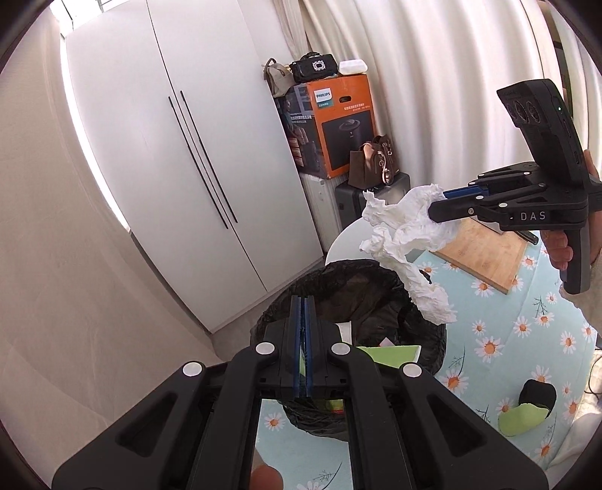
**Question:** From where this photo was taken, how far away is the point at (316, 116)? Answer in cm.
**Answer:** 98.8 cm

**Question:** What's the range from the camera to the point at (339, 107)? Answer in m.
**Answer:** 1.024 m

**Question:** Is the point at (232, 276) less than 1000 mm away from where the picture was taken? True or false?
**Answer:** false

